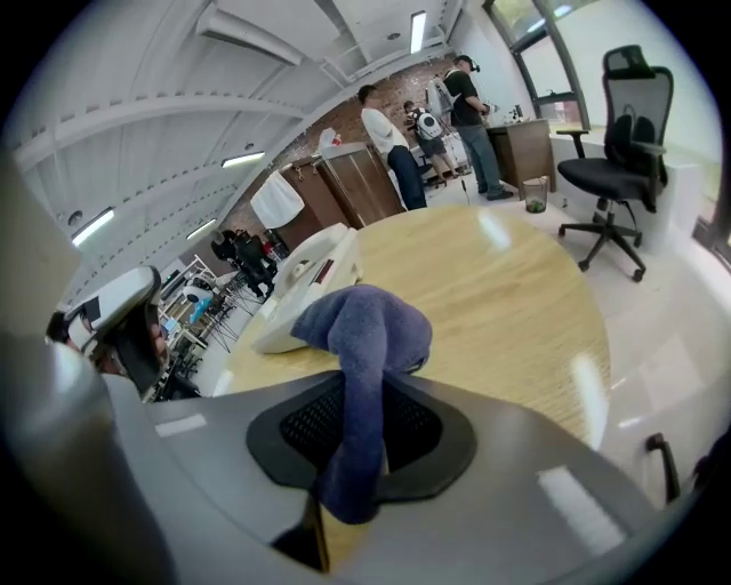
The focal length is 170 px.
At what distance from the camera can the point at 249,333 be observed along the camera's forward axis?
13.86 inches

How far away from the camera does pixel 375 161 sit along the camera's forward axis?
139.1cm

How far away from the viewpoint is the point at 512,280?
0.124 meters

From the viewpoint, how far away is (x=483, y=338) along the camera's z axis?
0.107m

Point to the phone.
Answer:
(303, 278)

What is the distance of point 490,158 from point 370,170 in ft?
3.996

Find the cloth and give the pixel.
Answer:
[369, 329]

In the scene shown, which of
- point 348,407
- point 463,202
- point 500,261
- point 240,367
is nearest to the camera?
point 348,407

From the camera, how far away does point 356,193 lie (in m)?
1.083

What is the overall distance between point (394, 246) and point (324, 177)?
87.9cm

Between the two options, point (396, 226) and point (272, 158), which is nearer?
point (396, 226)

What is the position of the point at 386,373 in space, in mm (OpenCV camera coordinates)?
(11, 51, 93)

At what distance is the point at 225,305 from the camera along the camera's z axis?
364.6 centimetres

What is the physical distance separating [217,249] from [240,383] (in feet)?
10.114

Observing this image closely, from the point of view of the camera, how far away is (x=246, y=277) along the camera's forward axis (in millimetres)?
2461

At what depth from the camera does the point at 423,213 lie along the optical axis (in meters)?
0.331

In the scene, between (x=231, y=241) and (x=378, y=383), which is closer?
(x=378, y=383)

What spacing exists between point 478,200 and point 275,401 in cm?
230.9

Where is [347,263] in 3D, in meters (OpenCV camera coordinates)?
(-0.023, -0.026, 0.201)
